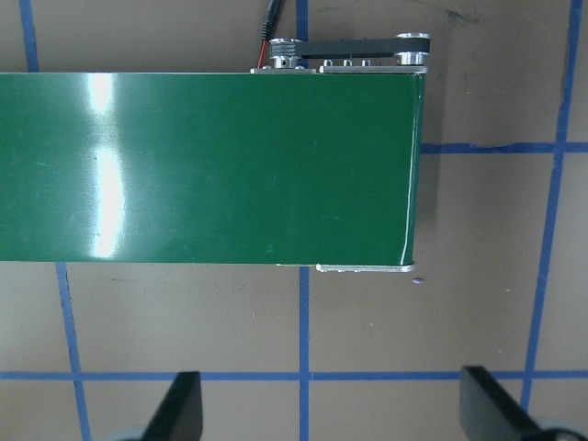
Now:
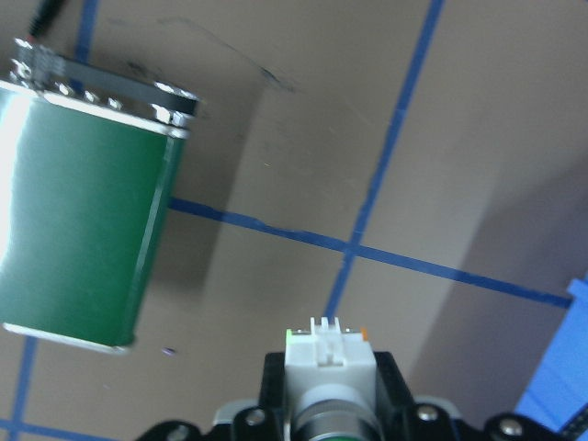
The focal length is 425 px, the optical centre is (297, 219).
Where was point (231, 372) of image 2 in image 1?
[473, 289]
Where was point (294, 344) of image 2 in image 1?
moved
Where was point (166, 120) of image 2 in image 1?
[409, 62]
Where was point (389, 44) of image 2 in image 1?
out of view
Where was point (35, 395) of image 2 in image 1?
[312, 346]
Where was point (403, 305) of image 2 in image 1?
out of view
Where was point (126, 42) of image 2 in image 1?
[337, 27]
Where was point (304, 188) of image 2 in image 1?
[505, 104]
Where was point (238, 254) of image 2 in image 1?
[459, 178]
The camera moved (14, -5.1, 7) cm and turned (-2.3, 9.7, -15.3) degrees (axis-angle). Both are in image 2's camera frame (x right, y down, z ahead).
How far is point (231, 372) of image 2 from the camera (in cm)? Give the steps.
Match in image 1: (473, 289)
Lens distortion: small
Without the rotation = (473, 289) rotated by (2.3, -9.7, 15.3) degrees = (373, 301)
Parallax in x = 373 - 231 = 142 px
Pixels from centre = 373 - 297 = 76 px
Depth = (focal length × move right - pixels from centre × move ahead) / parallax = (425 × 14 - 76 × 7) / 142 = (5950 - 532) / 142 = 5418 / 142 = 38.2 cm
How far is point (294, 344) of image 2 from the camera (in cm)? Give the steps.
Match in image 1: it moved, so can't triangulate
Estimated depth ≈ 15.5 cm
